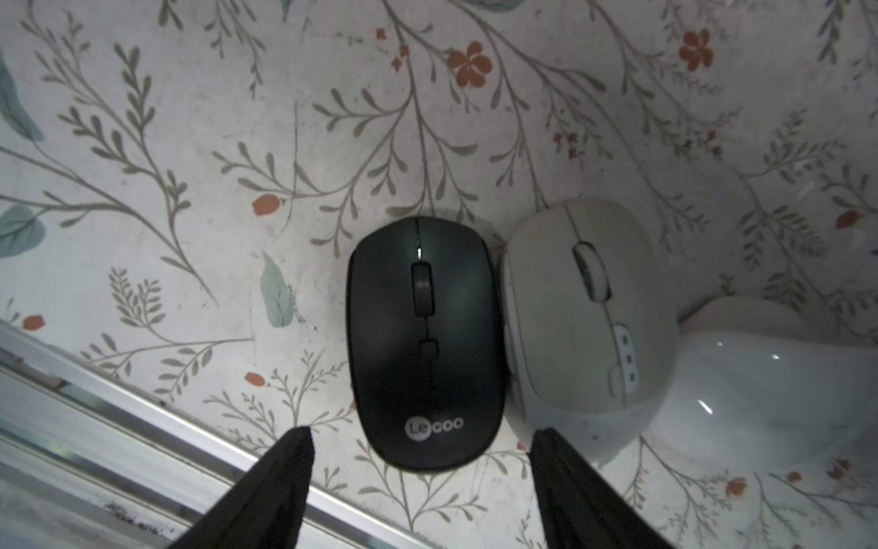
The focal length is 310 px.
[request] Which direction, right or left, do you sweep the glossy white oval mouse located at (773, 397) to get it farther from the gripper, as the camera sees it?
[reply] right
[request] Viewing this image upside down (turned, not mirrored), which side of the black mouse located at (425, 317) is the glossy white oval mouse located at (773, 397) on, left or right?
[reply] left
